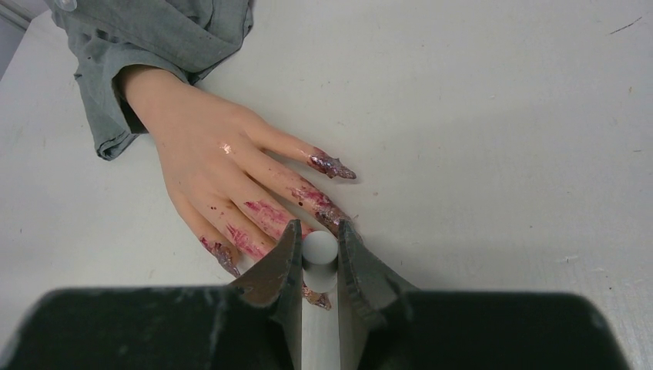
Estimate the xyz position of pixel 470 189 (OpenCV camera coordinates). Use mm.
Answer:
(72, 1, 166)

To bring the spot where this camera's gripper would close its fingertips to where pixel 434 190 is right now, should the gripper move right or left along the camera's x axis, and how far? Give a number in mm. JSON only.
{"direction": "right", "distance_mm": 58}

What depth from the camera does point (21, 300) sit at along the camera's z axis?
1.002ft

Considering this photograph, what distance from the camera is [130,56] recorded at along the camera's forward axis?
9.63 inches

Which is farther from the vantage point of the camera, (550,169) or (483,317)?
(550,169)

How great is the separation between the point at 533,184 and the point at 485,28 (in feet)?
0.333

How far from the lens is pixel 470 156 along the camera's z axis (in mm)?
172

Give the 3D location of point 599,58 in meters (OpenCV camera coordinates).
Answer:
(0.134, -0.064, 0.161)

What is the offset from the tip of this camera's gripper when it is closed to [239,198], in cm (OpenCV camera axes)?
(-4.7, -1.2, 3.4)

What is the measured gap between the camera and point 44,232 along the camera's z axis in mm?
332

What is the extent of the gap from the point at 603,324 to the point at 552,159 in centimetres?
14.8

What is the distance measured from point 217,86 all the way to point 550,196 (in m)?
0.259

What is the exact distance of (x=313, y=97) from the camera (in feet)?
0.771

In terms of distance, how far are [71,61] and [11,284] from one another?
0.312 meters

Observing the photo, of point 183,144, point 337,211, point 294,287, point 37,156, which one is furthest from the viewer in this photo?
point 37,156

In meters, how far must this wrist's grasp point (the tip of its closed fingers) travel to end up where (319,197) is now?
0.033

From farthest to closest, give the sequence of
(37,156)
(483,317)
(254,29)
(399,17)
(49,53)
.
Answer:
(49,53) → (37,156) → (254,29) → (399,17) → (483,317)

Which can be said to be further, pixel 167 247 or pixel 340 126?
pixel 167 247

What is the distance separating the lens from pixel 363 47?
232 millimetres

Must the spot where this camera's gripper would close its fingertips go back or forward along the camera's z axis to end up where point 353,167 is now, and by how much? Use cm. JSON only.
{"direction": "forward", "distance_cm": 5.1}

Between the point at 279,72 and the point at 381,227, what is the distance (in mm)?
153

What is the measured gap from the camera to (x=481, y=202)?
0.531 ft

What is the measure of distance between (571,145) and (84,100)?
455mm

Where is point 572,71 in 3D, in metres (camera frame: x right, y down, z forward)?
(0.123, -0.058, 0.165)

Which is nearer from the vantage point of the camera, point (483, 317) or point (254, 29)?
point (483, 317)

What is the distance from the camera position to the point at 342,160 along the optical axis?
8.09 inches

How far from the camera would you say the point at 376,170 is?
193mm
